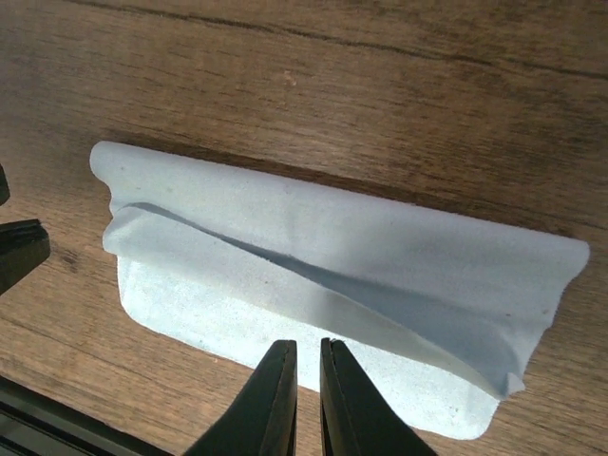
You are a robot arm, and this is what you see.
* **the surface at (355, 182) / the surface at (408, 327) distance:** 4.2 cm
* **the surface at (396, 398) / the surface at (90, 102) distance:** 13.7 cm
* **the surface at (459, 242) / the surface at (48, 128) distance:** 13.7 cm
